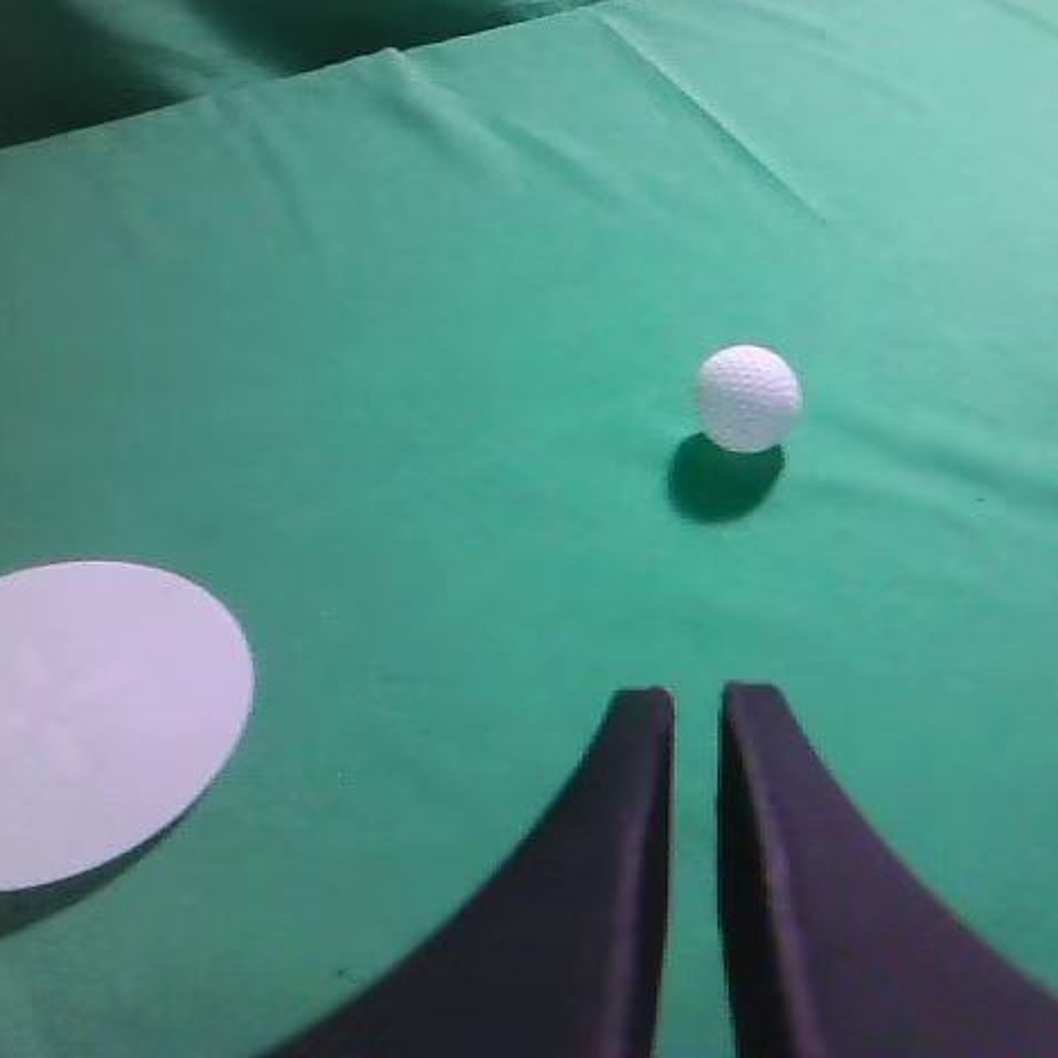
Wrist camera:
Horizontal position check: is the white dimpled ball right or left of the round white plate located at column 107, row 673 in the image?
right
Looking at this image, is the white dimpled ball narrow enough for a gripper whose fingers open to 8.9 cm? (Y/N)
Y.
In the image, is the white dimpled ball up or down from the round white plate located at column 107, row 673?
up
